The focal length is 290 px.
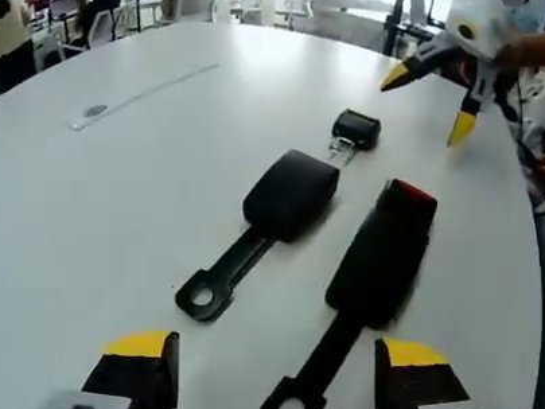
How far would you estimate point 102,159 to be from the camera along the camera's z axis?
0.255 m

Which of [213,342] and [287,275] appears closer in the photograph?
[213,342]

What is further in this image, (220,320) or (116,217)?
(116,217)

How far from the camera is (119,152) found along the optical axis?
0.872 ft

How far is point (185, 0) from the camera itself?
205.1cm

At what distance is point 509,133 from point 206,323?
0.637 metres

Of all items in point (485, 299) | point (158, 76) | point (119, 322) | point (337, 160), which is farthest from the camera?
point (158, 76)

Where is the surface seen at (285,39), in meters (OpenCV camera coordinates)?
(0.035, -0.427, 0.652)

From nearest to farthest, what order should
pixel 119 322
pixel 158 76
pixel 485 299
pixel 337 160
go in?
pixel 119 322, pixel 485 299, pixel 337 160, pixel 158 76

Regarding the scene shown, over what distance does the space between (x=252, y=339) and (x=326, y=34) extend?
368.4 cm

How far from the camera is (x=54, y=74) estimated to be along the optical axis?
18.60 inches

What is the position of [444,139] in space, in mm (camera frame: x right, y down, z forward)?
(249, -93, 351)

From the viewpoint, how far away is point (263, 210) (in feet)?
0.656

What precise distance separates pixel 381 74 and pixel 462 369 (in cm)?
54.9

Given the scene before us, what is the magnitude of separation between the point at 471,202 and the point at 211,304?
280 millimetres

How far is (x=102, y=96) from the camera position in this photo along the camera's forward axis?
368 mm

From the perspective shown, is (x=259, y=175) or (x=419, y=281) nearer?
(x=419, y=281)

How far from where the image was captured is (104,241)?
0.188 meters

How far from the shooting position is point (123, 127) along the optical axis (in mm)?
302

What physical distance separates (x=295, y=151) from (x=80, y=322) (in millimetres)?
210

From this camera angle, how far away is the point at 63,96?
375 millimetres

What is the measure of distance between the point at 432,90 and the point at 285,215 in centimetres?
51.2

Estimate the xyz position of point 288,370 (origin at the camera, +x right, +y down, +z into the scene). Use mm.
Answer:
(9, 94, 141)
